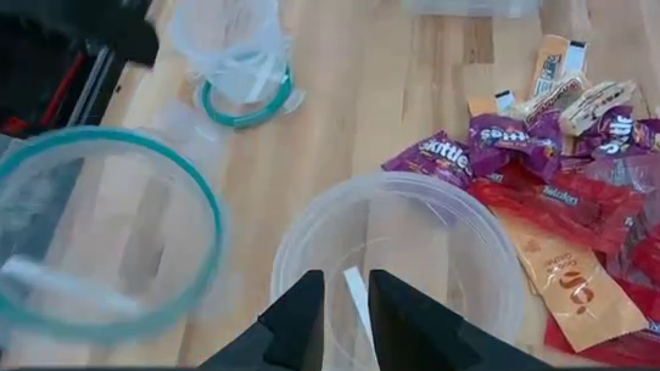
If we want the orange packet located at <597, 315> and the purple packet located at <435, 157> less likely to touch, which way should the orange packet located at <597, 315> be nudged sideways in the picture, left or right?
right
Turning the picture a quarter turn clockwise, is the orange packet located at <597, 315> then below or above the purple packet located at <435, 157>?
below
